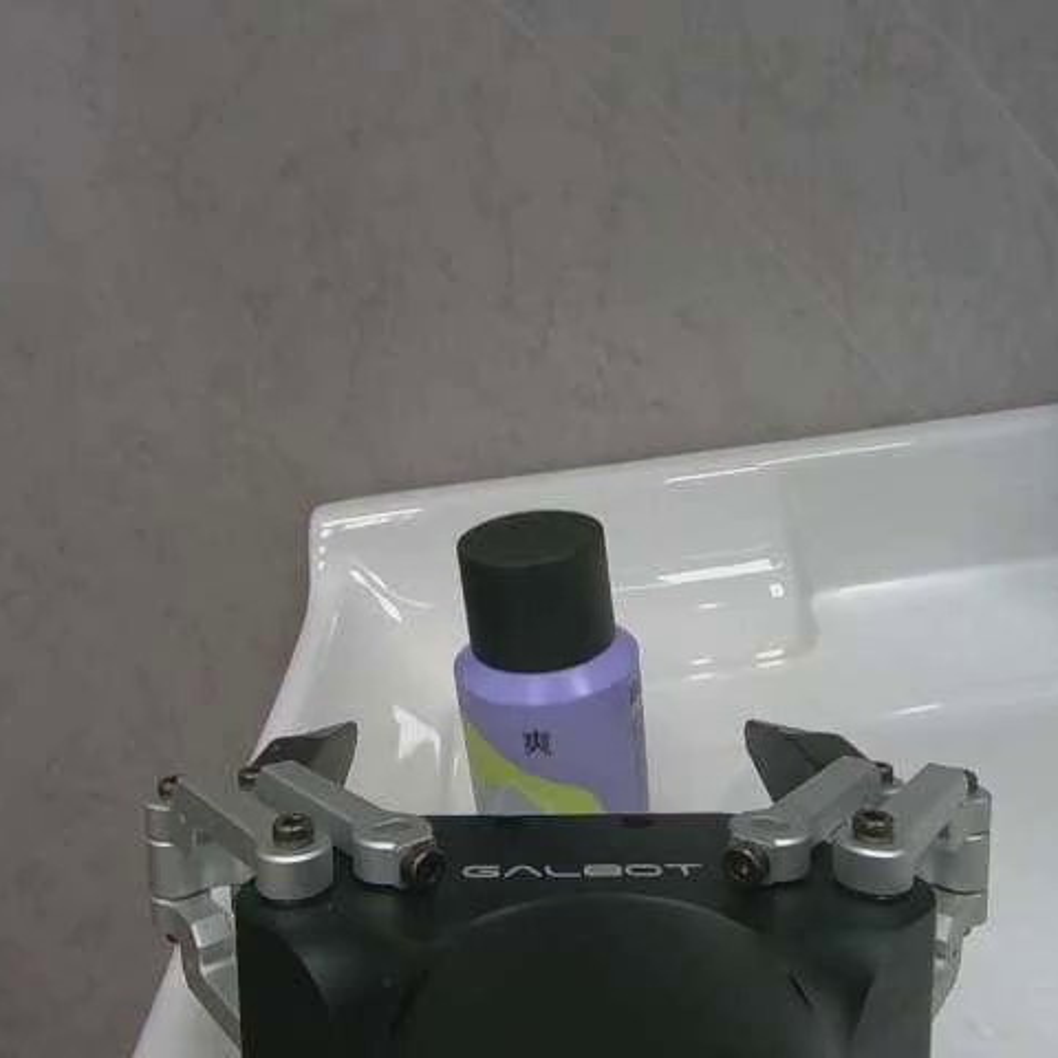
Question: The black cap located at <536, 563> width, in m? A rough figure will do.
Answer: 0.03

Question: How far from the camera would you say the black cap located at <536, 563> is, in m? A rough figure will do.
Answer: 0.19

